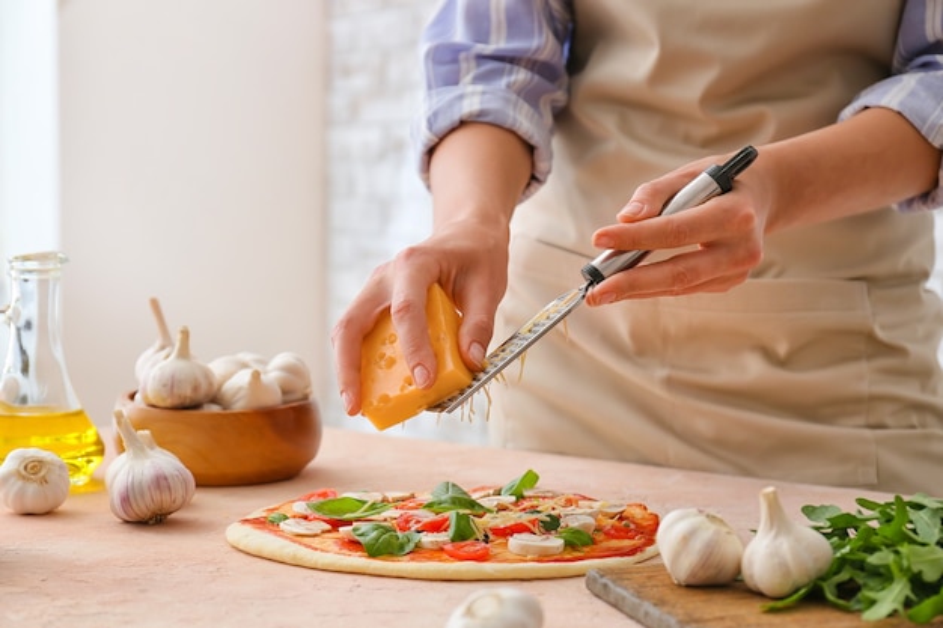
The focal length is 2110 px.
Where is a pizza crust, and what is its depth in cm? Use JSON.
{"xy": [413, 570], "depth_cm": 134.2}
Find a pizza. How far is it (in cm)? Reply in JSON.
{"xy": [452, 533], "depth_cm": 139.2}
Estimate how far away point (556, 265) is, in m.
1.799
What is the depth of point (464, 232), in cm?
156.0
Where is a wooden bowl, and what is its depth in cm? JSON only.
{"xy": [232, 440], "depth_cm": 158.7}
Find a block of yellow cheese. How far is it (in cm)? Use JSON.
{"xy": [395, 372], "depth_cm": 145.9}
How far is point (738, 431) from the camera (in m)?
1.712
